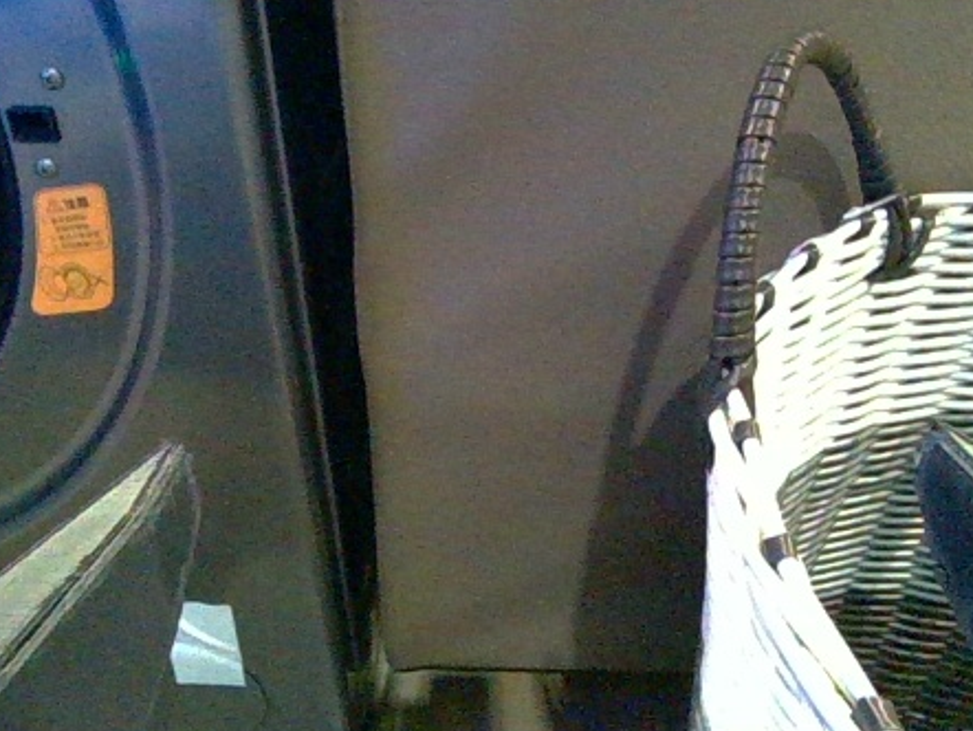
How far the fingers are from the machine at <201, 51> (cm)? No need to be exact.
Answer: 26 centimeters.
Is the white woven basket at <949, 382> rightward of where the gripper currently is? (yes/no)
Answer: Yes
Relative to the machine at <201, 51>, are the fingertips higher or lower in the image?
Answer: Lower.
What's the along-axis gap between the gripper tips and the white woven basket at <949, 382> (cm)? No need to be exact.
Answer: 24 centimeters.
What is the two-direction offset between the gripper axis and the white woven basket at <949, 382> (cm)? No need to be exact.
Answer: Right: 21 centimeters, down: 18 centimeters.
